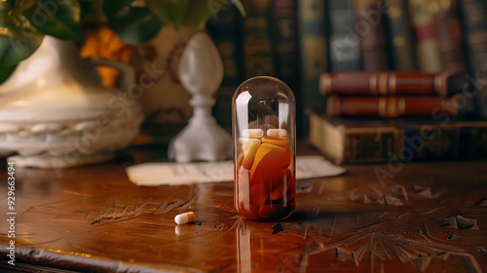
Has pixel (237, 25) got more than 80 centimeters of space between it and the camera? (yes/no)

yes

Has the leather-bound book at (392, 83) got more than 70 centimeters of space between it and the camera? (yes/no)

yes

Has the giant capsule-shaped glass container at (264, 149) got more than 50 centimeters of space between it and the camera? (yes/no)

yes

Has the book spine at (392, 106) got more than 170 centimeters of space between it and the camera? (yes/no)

no

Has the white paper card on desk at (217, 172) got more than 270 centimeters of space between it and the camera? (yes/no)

no

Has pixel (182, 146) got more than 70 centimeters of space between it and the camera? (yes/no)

yes

